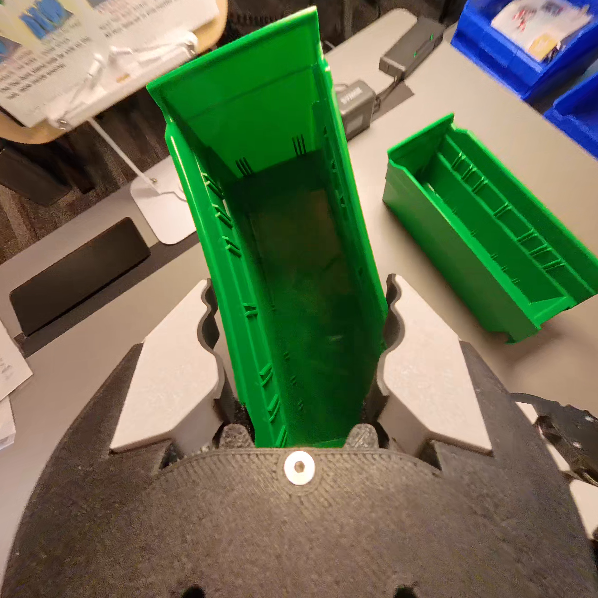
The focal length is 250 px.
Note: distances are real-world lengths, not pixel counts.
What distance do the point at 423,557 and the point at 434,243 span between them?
384 millimetres

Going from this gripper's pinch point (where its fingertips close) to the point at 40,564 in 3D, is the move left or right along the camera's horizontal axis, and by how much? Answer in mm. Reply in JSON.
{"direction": "left", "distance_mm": 44}

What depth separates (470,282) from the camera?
33.5 cm

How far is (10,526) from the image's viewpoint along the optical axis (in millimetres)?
366

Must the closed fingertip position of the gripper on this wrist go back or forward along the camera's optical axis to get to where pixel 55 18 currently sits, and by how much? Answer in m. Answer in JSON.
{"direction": "forward", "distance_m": 0.112}

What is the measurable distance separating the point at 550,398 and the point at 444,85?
0.552m

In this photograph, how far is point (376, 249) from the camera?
41.1 cm

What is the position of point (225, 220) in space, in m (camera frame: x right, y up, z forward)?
(-0.054, 0.058, 0.183)

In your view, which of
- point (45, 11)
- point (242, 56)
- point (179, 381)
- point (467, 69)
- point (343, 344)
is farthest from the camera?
point (467, 69)

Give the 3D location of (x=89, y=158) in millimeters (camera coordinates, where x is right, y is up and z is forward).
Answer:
(-1367, 917, 1635)

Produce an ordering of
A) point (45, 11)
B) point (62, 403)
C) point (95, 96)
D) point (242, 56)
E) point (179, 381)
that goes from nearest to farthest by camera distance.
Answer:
point (179, 381), point (242, 56), point (45, 11), point (95, 96), point (62, 403)

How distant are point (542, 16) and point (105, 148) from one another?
213.3cm

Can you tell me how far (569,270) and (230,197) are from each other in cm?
39.9

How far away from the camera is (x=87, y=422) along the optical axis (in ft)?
0.205

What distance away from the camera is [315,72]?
0.523ft

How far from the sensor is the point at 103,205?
47.7 cm

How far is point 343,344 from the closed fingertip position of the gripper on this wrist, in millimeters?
99

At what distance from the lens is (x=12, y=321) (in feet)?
1.442

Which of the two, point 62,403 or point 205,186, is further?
point 62,403

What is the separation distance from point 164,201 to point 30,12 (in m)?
0.237

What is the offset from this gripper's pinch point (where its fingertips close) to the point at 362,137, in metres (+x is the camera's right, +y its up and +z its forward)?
(0.116, 0.280, 0.308)

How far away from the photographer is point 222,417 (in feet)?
0.241

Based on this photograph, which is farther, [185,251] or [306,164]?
[185,251]

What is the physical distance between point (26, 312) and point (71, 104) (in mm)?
355

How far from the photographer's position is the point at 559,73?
476 mm

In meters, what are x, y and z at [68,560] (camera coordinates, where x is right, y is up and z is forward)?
(-0.038, -0.044, 0.042)

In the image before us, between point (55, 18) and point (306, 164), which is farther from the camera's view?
point (55, 18)
